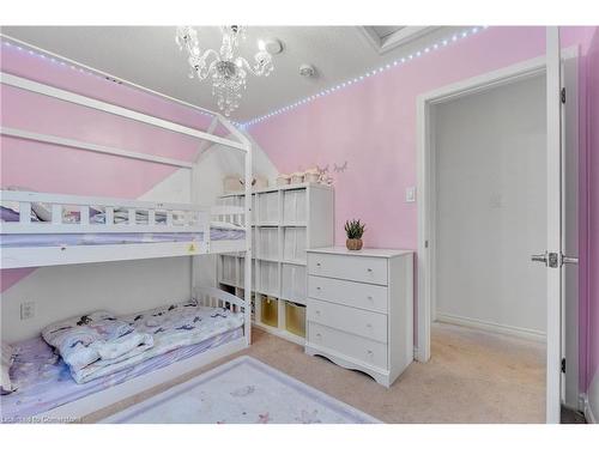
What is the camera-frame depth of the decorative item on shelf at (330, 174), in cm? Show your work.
Edge pixels: (316, 173), (347, 168)
Physical size parallel to the image plane ~ 30.7 cm
Apparent size = sqrt((347 - 316)**2 + (173 - 168)**2) = 31 px
Focal length ~ 270 px
Depth = focal length * physical size / apparent size = 270 * 30.7 / 31 = 267.4 cm
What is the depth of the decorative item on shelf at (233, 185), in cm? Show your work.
Edge pixels: (222, 184), (244, 184)
Physical size parallel to the image plane ~ 25.5 cm
Apparent size = 244 - 222 = 22 px
Depth = focal length * physical size / apparent size = 270 * 25.5 / 22 = 313.0 cm
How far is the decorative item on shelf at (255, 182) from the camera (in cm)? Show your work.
Edge pixels: (239, 184), (268, 182)
Physical size parallel to the image plane ~ 31.8 cm
Apparent size = sqrt((268 - 239)**2 + (184 - 182)**2) = 29 px
Depth = focal length * physical size / apparent size = 270 * 31.8 / 29 = 296.1 cm
